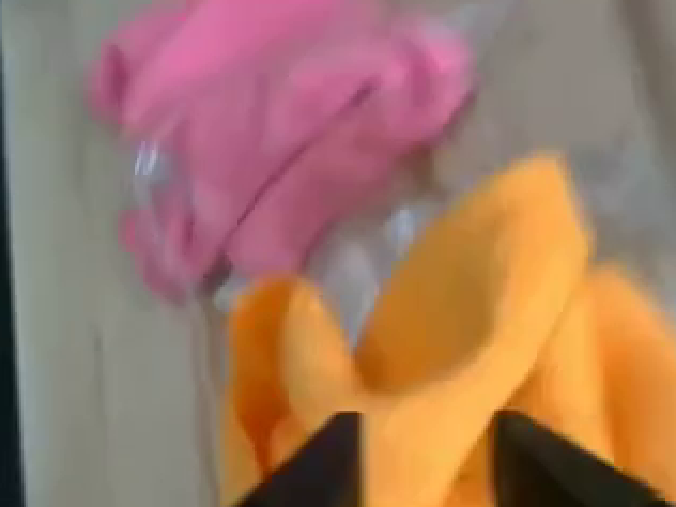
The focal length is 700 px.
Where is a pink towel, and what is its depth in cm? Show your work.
Pixel: (287, 84)
Edges: (160, 149), (471, 76)
Apparent size = √((471 − 160)² + (149 − 76)²) = 319 px
Physical size ≈ 15.3 cm
Distance = focal length × physical size ÷ apparent size = 700 × 15.3 ÷ 319 = 33.6 cm
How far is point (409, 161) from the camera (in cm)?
30.1
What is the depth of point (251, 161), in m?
0.322
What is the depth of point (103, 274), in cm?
33.9
